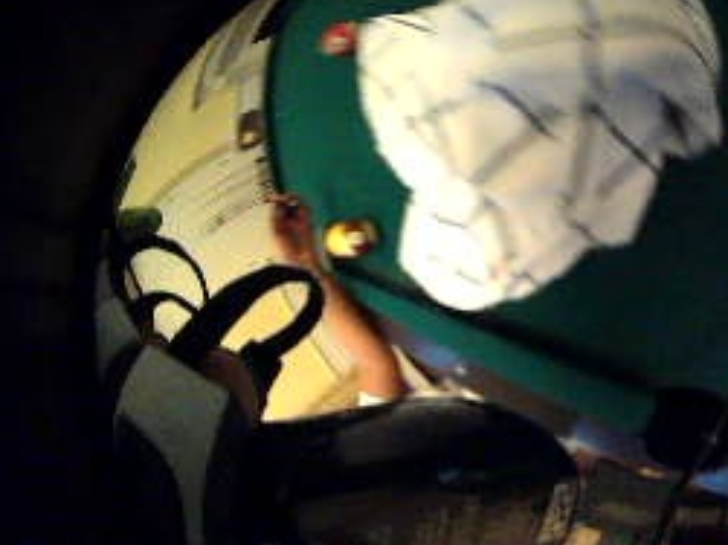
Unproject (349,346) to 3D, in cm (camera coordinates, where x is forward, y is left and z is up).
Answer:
(53.6, 4.0, -16.3)

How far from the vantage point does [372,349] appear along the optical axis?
52.7 cm

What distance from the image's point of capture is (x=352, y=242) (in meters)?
0.33

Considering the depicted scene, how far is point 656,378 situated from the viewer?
2.59 inches

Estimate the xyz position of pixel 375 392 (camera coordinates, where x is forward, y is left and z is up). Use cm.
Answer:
(54.8, -1.0, -29.2)

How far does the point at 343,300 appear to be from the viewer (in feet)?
1.69

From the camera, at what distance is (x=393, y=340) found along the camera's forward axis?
0.51 m

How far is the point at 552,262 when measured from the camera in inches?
4.87

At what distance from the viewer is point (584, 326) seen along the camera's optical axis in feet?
0.42

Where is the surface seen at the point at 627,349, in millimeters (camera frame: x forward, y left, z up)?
(92, -197, -58)

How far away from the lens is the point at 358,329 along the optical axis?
52.0cm

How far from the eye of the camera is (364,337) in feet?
1.71
